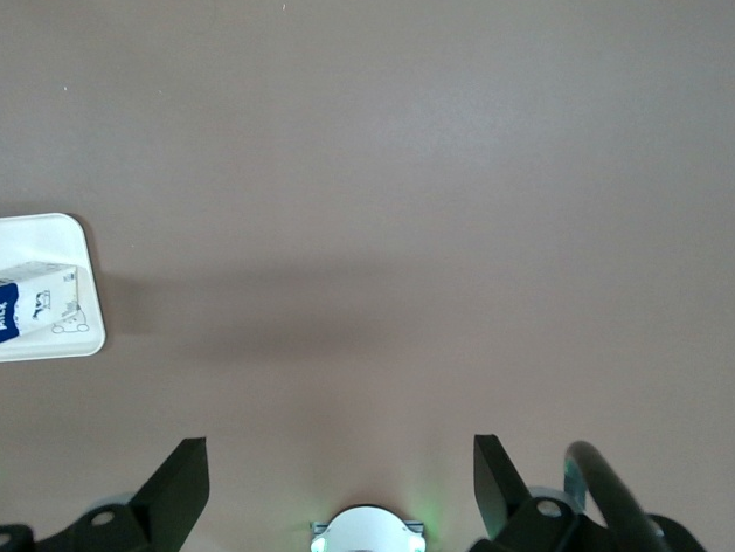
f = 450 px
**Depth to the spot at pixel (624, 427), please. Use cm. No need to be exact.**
Around 69 cm.

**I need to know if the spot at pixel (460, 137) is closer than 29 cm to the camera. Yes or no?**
No.

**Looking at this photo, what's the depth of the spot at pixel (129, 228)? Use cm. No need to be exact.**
Around 67 cm.

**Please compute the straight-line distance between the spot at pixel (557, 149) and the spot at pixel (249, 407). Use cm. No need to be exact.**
Around 60 cm.

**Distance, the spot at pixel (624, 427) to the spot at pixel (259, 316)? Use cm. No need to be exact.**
Around 59 cm.

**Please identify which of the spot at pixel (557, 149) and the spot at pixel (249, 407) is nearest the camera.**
The spot at pixel (557, 149).

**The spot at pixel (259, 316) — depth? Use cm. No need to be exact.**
Around 68 cm.

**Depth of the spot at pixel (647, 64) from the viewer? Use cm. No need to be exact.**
Around 58 cm.

